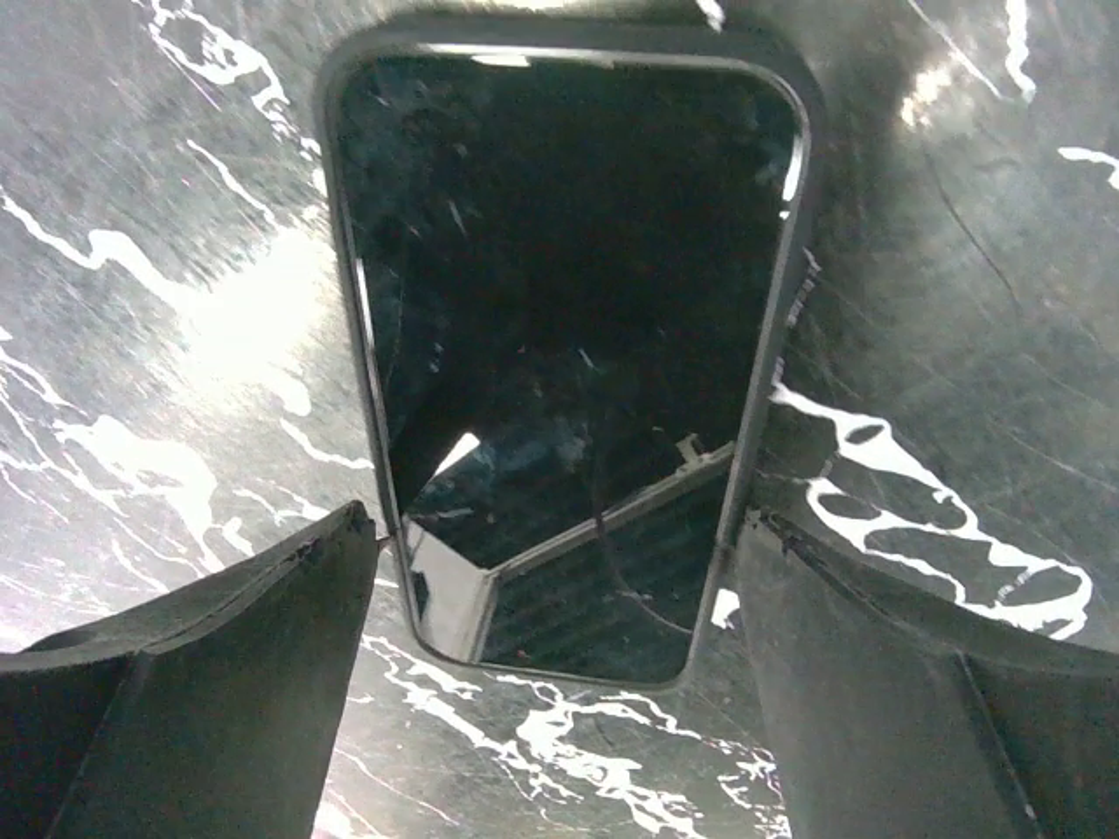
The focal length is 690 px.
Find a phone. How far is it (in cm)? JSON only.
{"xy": [569, 201], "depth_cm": 10.9}
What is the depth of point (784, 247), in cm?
10.9
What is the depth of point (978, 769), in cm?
6.2
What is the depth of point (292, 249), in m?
0.128
